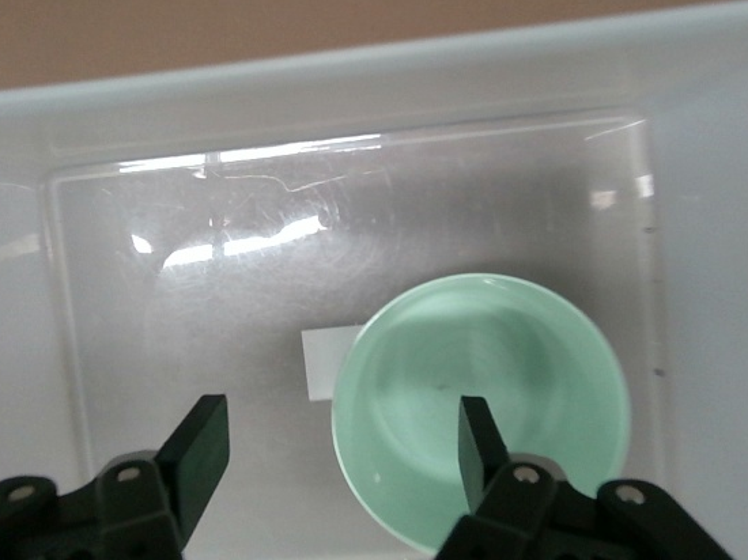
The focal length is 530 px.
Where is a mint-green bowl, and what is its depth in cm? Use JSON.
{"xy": [499, 339], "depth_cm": 25.2}
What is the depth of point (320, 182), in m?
0.255
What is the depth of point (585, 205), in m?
0.252
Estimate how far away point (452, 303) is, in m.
0.255
